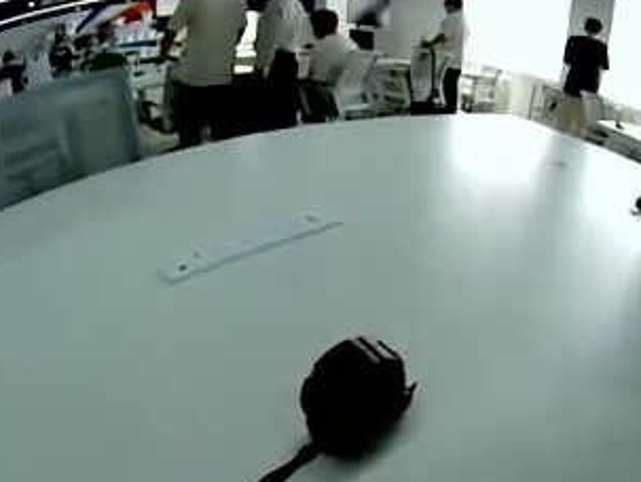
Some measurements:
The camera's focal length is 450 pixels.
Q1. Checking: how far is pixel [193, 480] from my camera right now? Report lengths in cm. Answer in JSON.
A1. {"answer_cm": 30.5}

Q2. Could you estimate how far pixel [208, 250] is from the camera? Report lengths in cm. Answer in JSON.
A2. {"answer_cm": 63.4}

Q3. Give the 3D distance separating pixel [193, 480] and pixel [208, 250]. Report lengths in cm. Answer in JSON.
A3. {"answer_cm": 37.5}

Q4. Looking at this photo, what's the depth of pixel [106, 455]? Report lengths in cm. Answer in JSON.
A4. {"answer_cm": 32.1}

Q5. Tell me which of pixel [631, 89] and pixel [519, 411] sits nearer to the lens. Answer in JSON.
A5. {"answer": "pixel [519, 411]"}

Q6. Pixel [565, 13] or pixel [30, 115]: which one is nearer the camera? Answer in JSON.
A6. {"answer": "pixel [30, 115]"}

